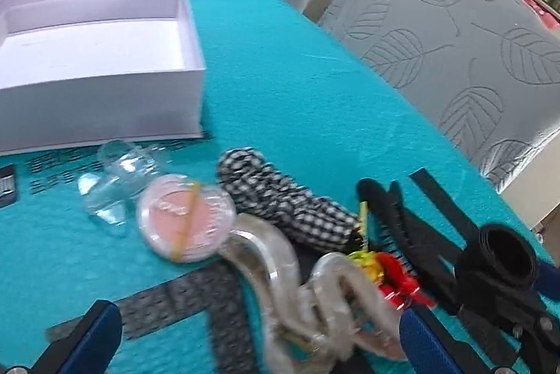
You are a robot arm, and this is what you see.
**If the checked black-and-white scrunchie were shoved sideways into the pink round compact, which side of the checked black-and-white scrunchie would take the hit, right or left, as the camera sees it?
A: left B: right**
A

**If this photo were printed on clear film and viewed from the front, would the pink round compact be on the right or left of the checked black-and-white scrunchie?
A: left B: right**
A

